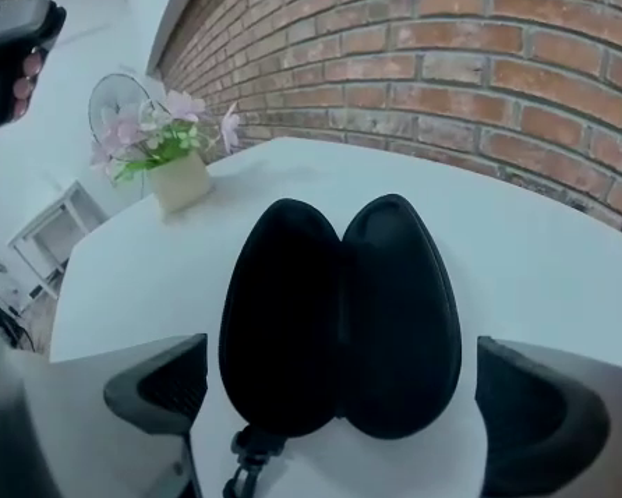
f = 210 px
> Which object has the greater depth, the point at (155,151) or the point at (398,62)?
the point at (398,62)
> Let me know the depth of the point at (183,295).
7.4 inches
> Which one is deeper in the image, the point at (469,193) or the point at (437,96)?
the point at (437,96)
